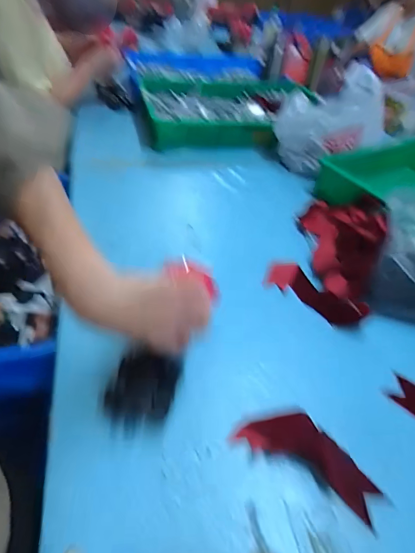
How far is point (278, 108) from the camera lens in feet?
2.821

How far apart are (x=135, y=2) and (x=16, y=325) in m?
1.747

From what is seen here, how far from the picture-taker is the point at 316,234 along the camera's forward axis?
0.634m

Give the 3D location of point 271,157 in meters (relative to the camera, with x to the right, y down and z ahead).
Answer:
(0.158, -0.295, 0.844)

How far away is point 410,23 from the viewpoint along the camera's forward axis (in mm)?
1448

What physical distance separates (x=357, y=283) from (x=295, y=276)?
9.2 centimetres

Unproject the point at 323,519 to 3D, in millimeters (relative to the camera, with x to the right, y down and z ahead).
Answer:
(108, 227, 318)

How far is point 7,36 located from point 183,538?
3.371 ft

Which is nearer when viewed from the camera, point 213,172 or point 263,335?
point 263,335

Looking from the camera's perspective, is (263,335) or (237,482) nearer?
(237,482)

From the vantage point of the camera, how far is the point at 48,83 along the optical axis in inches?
35.80

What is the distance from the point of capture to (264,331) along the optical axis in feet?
1.585

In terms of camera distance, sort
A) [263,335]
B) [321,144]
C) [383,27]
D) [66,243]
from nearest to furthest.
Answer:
[66,243]
[263,335]
[321,144]
[383,27]

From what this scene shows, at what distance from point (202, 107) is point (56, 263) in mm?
904

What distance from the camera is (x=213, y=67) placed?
1.341 meters

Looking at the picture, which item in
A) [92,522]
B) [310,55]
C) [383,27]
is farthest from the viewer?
[383,27]

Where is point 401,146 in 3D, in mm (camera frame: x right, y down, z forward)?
(448, -301, 784)

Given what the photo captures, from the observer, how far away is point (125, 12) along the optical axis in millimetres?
1713

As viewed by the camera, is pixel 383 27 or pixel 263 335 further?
pixel 383 27

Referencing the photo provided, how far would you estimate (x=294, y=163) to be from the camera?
0.810 meters

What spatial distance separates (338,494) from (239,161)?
2.346 feet

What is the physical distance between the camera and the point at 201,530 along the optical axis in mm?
305

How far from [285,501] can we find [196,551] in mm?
93
